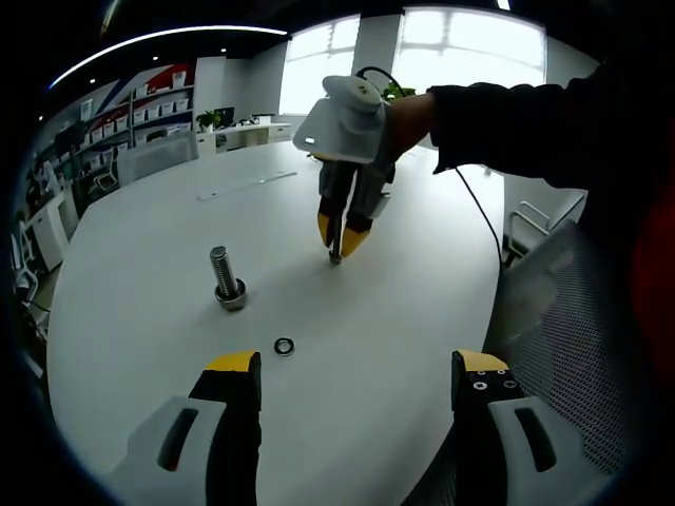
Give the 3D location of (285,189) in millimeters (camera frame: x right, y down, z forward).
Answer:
(-151, -167, 508)

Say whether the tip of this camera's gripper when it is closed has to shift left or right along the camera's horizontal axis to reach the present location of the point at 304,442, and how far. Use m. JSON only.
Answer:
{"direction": "left", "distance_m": 0.035}

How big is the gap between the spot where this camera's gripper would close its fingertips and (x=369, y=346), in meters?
0.088

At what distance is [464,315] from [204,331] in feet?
0.952

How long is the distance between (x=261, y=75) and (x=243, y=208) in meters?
5.002

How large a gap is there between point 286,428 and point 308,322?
0.108 meters

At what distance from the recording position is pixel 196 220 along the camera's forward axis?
1.147 feet

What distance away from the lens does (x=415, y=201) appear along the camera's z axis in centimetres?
52.9

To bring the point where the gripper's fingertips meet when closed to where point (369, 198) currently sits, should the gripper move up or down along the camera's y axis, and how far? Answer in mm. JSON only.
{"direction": "up", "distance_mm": 120}

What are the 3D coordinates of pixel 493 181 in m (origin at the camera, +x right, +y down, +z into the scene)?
(0.823, -0.434, 1.023)

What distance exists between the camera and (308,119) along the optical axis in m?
0.158

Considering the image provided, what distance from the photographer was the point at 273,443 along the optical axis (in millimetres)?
115

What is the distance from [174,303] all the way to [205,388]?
0.685ft

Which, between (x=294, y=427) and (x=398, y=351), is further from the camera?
(x=398, y=351)

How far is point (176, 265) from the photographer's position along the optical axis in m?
0.248

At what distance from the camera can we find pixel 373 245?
13.39 inches

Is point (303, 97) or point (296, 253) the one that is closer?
point (296, 253)

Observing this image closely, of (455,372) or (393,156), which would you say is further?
(393,156)

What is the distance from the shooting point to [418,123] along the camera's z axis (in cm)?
18.7

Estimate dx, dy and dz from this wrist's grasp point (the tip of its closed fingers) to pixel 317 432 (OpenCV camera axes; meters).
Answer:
(-0.026, 0.070, 0.012)

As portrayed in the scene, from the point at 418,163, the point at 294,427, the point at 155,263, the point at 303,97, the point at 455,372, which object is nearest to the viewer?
the point at 455,372

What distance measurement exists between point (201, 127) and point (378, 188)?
3.332m

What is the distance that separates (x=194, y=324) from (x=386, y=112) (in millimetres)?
280

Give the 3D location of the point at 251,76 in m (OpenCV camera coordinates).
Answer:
(-2.103, -3.979, 3.342)

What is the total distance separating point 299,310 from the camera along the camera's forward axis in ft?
0.734

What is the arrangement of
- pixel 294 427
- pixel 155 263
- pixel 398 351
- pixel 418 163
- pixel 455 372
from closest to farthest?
1. pixel 455 372
2. pixel 294 427
3. pixel 398 351
4. pixel 155 263
5. pixel 418 163

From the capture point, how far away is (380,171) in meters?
0.205
